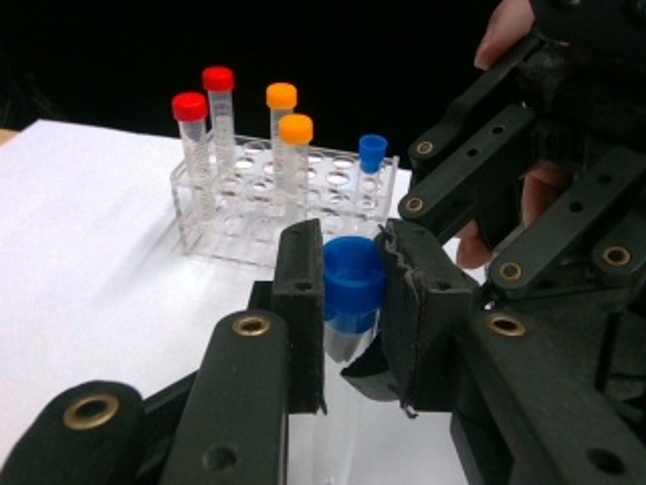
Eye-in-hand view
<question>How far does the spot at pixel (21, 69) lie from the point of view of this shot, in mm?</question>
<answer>1208 millimetres</answer>
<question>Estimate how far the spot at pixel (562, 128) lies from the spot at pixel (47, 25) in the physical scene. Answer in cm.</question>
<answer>134.2 centimetres</answer>
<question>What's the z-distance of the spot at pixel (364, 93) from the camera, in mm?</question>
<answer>938 millimetres</answer>
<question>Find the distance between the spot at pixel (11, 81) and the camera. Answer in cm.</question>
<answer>120.8 centimetres</answer>
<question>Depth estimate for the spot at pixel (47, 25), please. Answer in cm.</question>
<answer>109.4 centimetres</answer>
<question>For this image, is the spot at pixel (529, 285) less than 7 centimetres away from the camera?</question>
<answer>no</answer>
